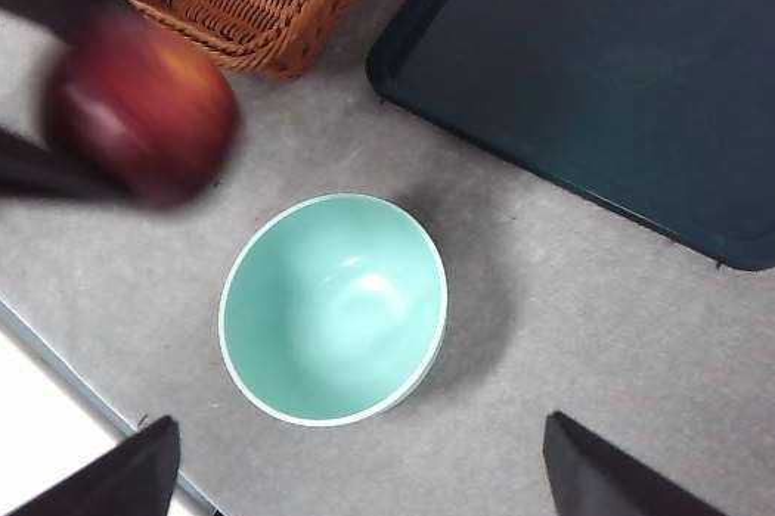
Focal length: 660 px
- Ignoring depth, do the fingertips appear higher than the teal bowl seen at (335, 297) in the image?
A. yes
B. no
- B.
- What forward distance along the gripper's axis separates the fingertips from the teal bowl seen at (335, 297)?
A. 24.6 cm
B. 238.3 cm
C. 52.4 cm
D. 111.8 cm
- A.
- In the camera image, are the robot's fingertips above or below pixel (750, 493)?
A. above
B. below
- A.
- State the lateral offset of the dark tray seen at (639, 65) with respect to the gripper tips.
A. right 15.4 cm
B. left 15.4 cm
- A.
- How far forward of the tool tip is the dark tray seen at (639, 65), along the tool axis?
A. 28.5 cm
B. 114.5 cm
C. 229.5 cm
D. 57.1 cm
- A.
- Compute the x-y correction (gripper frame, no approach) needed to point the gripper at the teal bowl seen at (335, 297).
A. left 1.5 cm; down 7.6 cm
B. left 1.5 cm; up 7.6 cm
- A.
